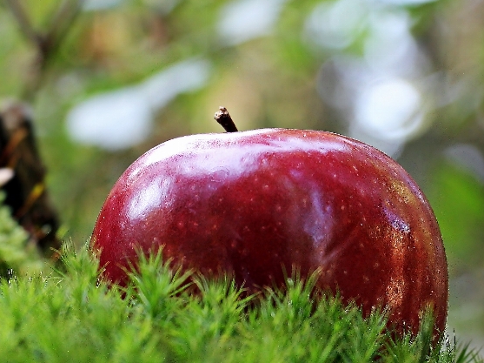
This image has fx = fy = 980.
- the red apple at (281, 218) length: 3 inches
